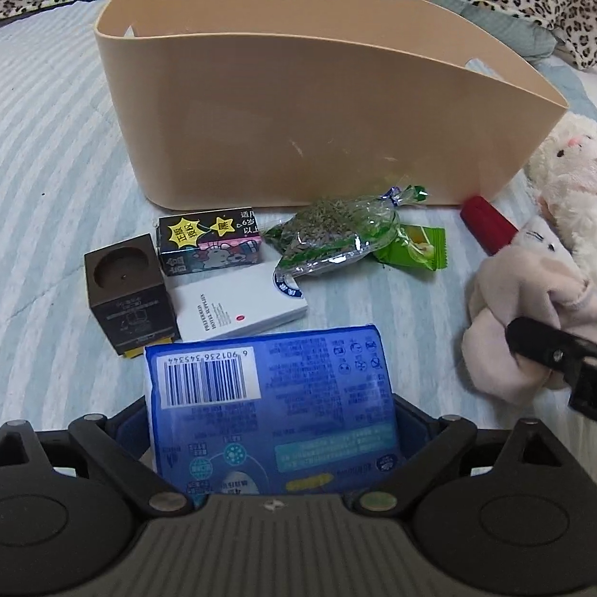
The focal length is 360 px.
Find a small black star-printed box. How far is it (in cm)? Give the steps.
Position in the image: (219, 238)
Edge pixels: (204, 211), (212, 269)
Apparent size = sqrt((212 - 204)^2 + (269 - 211)^2) = 59 px
Actual size ≈ 3.0 cm
Depth = focal length * actual size / apparent size = 360 * 3.0 / 59 = 18.3 cm
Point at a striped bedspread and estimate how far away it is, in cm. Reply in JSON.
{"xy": [11, 174], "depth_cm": 19.6}
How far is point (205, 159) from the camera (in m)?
0.160
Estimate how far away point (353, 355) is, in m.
0.132
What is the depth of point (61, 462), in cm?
7.9
